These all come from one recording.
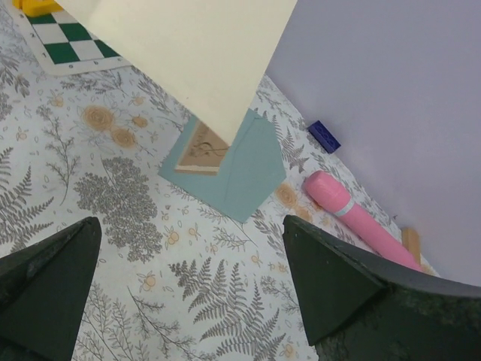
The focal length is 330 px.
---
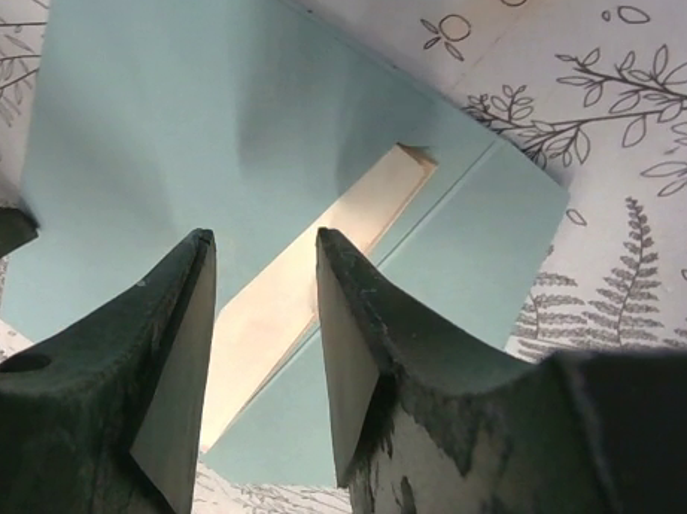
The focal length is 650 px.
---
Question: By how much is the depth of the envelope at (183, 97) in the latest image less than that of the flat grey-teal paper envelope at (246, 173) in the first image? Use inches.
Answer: 12.0 in

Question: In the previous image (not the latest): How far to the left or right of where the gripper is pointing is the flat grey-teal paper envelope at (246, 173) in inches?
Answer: 3.1 in to the right

